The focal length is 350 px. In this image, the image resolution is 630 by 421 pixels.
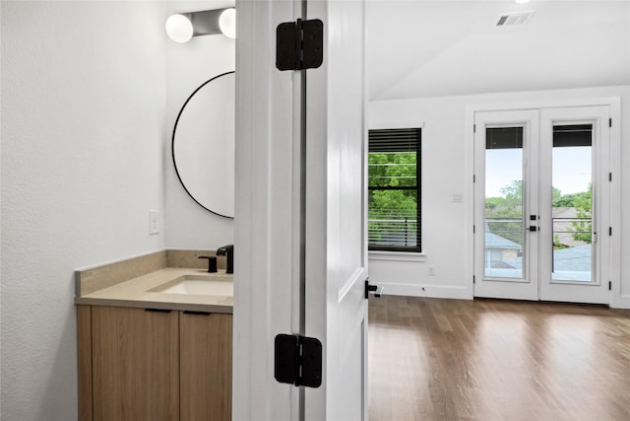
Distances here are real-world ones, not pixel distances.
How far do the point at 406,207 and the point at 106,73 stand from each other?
3699 millimetres

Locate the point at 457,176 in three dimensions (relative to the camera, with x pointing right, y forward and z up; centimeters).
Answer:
(174, 432, 41)

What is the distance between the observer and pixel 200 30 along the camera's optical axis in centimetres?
192

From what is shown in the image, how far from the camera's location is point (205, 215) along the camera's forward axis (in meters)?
1.96

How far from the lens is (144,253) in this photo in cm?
182

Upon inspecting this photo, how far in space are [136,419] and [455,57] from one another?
13.4 feet

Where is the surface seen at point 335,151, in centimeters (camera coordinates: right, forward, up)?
(4, 72, 12)

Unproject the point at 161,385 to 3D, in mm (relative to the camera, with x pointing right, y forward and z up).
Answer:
(-566, 1309, -645)

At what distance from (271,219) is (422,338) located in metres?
2.83

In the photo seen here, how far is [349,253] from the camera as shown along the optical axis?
929 mm

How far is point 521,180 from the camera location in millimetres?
4219

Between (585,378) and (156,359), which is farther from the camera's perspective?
(585,378)

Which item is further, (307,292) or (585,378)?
(585,378)

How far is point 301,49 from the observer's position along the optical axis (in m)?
0.65

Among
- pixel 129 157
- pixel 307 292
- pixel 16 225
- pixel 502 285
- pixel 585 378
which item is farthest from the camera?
pixel 502 285

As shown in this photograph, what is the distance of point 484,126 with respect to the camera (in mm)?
4285

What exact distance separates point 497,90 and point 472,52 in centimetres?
71

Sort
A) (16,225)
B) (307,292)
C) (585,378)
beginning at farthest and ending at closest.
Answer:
(585,378) → (16,225) → (307,292)

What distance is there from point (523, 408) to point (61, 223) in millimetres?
2492

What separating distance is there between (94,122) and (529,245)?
4447 mm

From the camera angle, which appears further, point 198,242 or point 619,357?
point 619,357

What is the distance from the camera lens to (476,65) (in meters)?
3.85

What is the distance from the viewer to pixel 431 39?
3377 mm
